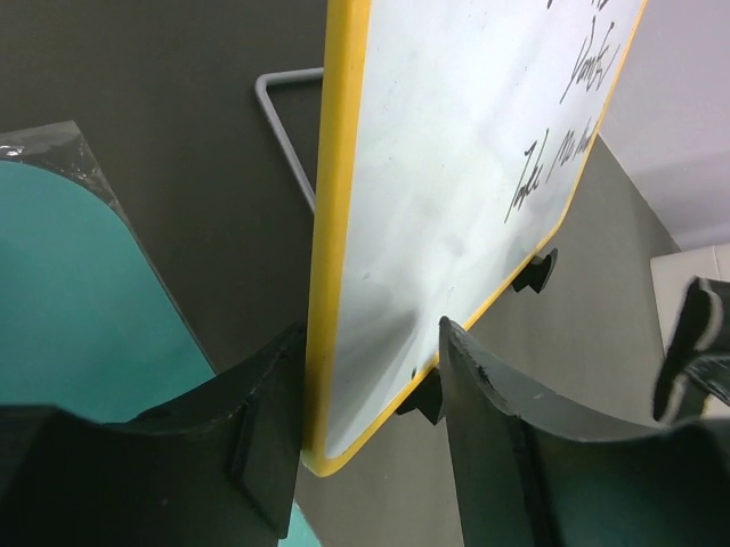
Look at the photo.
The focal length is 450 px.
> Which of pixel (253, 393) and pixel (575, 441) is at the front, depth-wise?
Pixel (575, 441).
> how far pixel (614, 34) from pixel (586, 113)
4.2 cm.
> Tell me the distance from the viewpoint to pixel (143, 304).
14.2 cm.
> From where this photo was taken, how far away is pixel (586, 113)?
26.6 cm.
